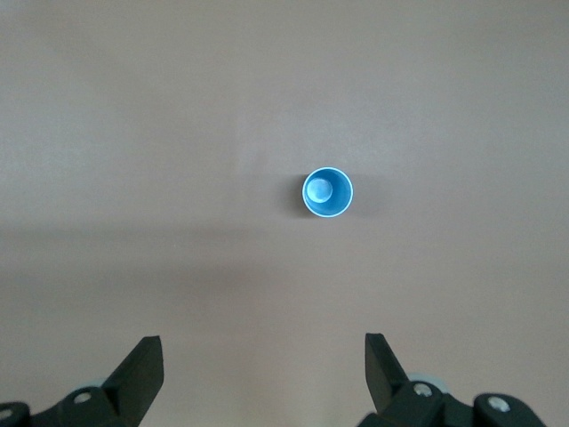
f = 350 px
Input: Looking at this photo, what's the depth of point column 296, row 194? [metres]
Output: 0.640 metres.
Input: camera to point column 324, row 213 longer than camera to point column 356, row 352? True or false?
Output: False.
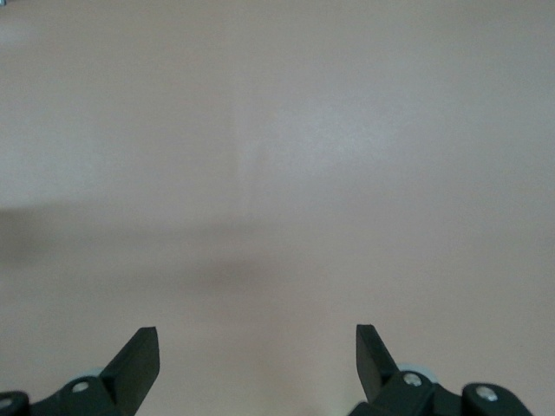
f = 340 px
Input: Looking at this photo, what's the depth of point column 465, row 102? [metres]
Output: 0.629 metres.
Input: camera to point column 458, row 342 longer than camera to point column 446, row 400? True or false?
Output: True.
